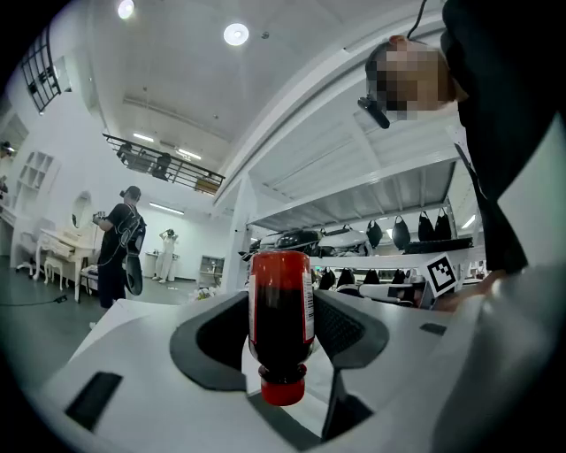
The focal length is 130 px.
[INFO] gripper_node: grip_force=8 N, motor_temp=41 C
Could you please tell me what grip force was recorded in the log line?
The recorded grip force was 8 N.

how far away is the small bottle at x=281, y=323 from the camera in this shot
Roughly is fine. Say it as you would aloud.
Nine centimetres

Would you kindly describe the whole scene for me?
This is a wide-angle view of a bright room with white walls and ceiling lights, with gripper jaws in the foreground around an upside-down container of dark liquid. A person in dark clothing leans in on the right near white shelving with dark bags, while other people stand on the left near white furniture.

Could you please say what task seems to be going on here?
A gripper appears to be holding or handling a bottle with a red cap.

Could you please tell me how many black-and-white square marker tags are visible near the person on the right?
One marker tag

